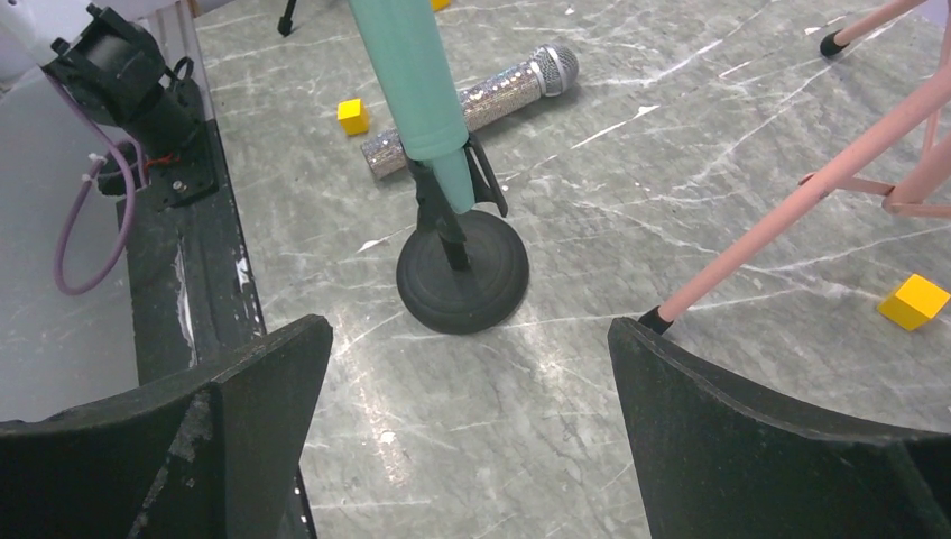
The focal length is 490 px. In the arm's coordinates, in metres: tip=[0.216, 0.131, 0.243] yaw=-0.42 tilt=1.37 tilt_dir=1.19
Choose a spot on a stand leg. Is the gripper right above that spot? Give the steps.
Stand leg: pixel (837, 167)
Spot straight below the gripper: (529, 445)
Gap right in the image ≈ 0.181 m
Gap up in the image ≈ 0.116 m
Image right, in the arm's axes = (cos(yaw), sin(yaw)) = (cos(-0.42), sin(-0.42)) = (0.913, -0.408)
Image up, in the arm's axes = (-sin(yaw), cos(yaw)) = (0.408, 0.913)
Move = gap right × image right + gap up × image up = 0.181 × (0.913, -0.408) + 0.116 × (0.408, 0.913) = (0.213, 0.032) m
Target = tip + move = (0.216, 0.131) + (0.213, 0.032) = (0.429, 0.163) m
Distance to move = √(0.213² + 0.032²) = 0.215 m
Lined up (within 0.02 m)? 0.215 ≥ 0.02, so no
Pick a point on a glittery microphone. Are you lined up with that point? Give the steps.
Glittery microphone: pixel (543, 75)
Spot straight below the gripper: (529, 445)
Gap right in the image ≈ 0.030 m
Gap up in the image ≈ 0.335 m
Image right, in the arm's axes = (cos(yaw), sin(yaw)) = (cos(-0.42), sin(-0.42)) = (0.913, -0.408)
Image up, in the arm's axes = (-sin(yaw), cos(yaw)) = (0.408, 0.913)
Move = gap right × image right + gap up × image up = 0.030 × (0.913, -0.408) + 0.335 × (0.408, 0.913) = (0.164, 0.294) m
Target = tip + move = (0.216, 0.131) + (0.164, 0.294) = (0.380, 0.425) m
Distance to move = √(0.164² + 0.294²) = 0.337 m
Lined up (within 0.02 m)? 0.337 ≥ 0.02, so no
